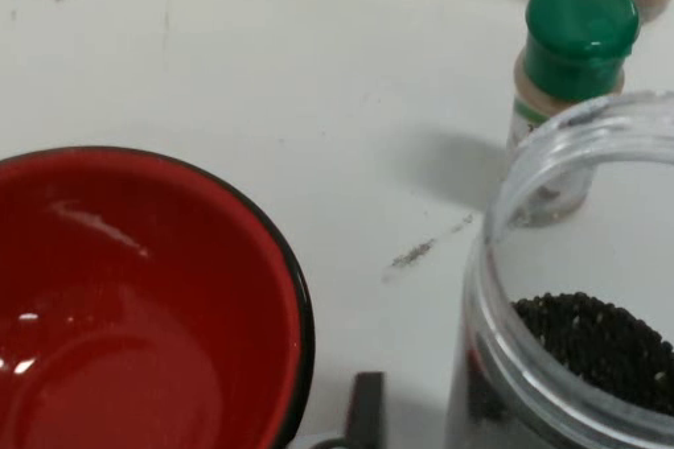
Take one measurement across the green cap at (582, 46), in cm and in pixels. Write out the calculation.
Physical span ≈ 3.3 cm
Endpoints: (526, 46), (631, 46)
Span in pixels = 631 − 526 = 105 px
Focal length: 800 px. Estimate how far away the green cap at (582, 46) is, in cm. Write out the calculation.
Distance from the camera = focal length × physical span / span in pixels = 800 × 3.3 / 105 = 25.1 cm
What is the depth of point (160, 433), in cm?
28.5
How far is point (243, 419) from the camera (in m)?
0.275
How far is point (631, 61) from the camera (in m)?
0.380
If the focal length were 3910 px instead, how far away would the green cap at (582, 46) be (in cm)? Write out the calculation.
Distance from the camera = focal length × physical span / span in pixels = 3910 × 3.3 / 105 = 122.9 cm
